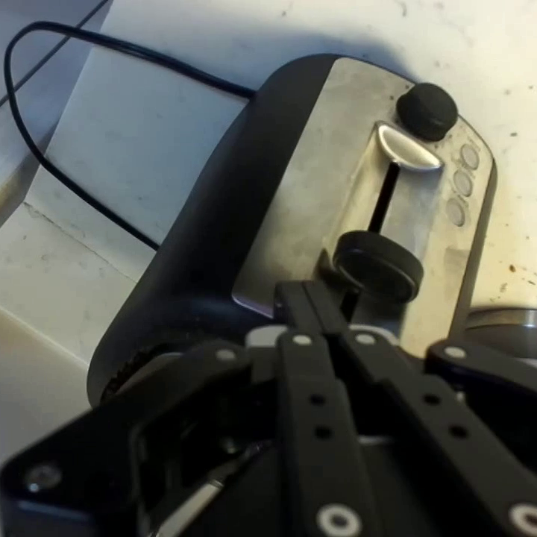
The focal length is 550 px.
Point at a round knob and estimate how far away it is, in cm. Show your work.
Pixel: (426, 112)
Opposite edges: (406, 91), (447, 132)
Size in the image = √((447 - 406)² + (132 - 91)²) = 58 px
Physical size ≈ 2.7 cm
Depth = focal length × physical size / size in the image = 550 × 2.7 / 58 = 25.6 cm
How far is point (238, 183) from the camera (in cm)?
24.3
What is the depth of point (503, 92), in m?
0.28
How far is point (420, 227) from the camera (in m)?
0.24
